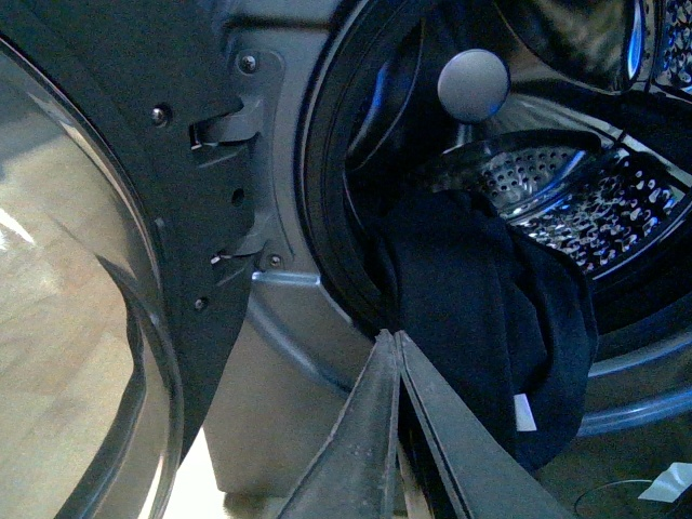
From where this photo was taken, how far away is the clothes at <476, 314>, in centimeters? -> 36.6 centimeters.
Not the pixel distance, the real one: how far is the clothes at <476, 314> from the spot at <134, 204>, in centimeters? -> 27.5 centimeters.
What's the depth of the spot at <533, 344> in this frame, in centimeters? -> 36.6 centimeters.
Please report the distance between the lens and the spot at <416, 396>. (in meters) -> 0.076 meters.
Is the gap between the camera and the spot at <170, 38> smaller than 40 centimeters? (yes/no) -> Yes.
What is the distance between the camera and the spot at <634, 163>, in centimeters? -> 63.8 centimeters.
